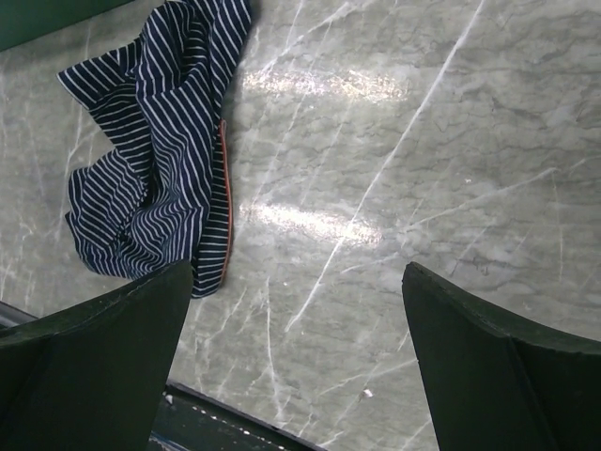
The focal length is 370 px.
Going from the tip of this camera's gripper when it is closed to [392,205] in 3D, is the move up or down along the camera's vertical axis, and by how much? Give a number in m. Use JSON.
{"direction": "up", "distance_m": 0.031}

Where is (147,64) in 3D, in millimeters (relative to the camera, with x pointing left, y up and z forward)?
(112, 111, 256)

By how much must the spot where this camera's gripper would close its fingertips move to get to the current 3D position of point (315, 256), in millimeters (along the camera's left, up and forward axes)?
(-12, -7, 135)

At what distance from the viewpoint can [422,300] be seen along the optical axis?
122 mm

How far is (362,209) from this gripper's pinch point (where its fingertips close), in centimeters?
12.4

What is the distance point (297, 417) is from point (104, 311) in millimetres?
284

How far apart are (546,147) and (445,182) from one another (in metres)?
0.058

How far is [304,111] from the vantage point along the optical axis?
262 millimetres

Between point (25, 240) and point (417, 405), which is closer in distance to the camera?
point (417, 405)

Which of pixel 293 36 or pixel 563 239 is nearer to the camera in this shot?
pixel 563 239

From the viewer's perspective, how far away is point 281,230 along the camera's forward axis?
0.292 m

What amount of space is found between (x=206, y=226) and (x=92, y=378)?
0.222 m

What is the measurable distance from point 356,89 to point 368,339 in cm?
18.2

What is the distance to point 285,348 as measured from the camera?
316 millimetres

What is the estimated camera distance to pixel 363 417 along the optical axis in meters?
0.300

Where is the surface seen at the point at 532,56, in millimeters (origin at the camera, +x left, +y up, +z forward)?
(-125, 92, 202)

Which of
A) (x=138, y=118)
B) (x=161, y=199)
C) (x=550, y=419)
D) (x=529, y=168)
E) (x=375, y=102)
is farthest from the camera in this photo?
(x=161, y=199)

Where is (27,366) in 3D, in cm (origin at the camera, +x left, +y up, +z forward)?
(5.0, -2.5, 6.5)

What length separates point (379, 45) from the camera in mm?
232

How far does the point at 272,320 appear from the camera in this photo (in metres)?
0.315

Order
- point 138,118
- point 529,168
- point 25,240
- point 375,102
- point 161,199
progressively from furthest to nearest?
point 25,240 → point 161,199 → point 138,118 → point 375,102 → point 529,168

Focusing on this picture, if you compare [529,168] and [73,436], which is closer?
[73,436]

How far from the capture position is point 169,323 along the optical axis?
12.8 cm

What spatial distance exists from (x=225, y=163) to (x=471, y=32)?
0.190m

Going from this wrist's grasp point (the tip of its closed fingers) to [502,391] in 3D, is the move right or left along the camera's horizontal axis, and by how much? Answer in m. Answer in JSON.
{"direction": "right", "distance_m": 0.044}

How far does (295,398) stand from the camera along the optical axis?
0.325m

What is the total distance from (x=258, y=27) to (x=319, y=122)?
82 mm
